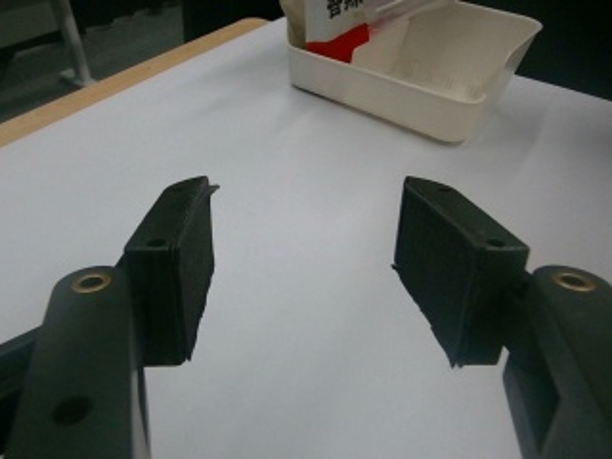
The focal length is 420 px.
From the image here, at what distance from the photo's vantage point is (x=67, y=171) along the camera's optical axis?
0.348 m

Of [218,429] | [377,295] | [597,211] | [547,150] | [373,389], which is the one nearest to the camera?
[218,429]

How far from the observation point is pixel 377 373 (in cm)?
24.5

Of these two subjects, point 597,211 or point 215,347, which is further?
point 597,211

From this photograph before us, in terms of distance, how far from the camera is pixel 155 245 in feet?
0.255

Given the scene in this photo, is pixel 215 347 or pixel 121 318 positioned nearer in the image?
pixel 121 318

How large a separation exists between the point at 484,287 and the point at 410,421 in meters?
0.175

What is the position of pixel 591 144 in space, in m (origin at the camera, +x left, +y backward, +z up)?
(-0.299, -0.453, 0.089)

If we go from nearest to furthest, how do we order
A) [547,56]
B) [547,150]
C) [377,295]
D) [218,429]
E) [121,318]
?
[121,318] → [218,429] → [377,295] → [547,150] → [547,56]

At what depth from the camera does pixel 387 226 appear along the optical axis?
0.334m

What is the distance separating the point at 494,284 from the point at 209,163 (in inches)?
12.71

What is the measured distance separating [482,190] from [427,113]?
92 mm

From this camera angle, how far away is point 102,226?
305 millimetres

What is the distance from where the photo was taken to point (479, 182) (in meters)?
0.387

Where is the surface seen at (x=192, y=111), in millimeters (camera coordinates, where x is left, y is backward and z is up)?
(121, -433, 125)

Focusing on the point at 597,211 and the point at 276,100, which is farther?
the point at 276,100

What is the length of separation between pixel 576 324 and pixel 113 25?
2666 mm

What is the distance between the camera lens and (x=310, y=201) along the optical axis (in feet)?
1.140

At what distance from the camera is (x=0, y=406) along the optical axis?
6.1 cm

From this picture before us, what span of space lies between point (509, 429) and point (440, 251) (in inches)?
7.53

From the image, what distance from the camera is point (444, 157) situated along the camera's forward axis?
0.410 m

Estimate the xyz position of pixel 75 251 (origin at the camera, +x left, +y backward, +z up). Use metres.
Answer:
(0.166, -0.286, -0.016)

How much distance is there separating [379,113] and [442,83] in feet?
0.410
